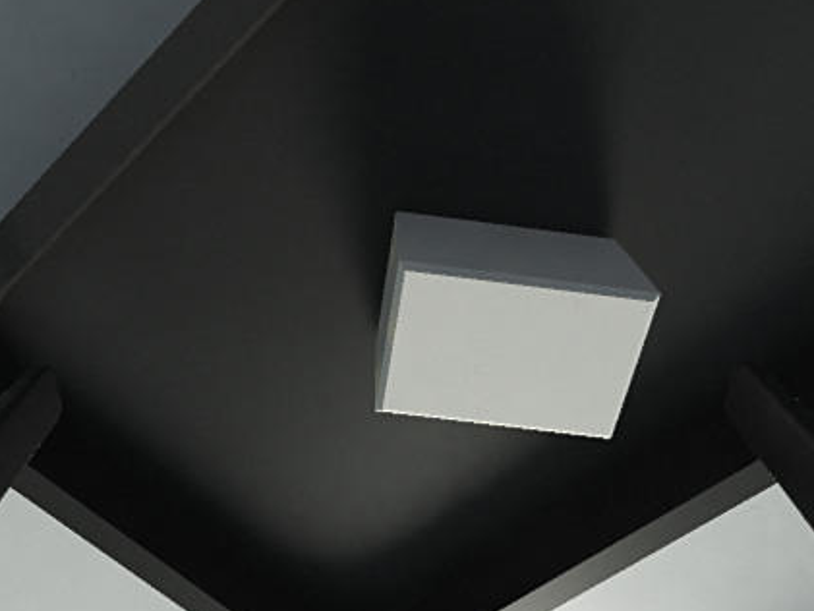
Does the direction the gripper faces take it within 2.2 cm of the tray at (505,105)? Return a boolean.

false

What forward distance along the tool axis separates the fingertips from the tray? Reply in plain English.

2 cm from the fingertips.

What two moves in the plane perpendicular to the gripper's axis would put the TCP in line with the block? Reply in plain English.

2 cm right and 1 cm up.

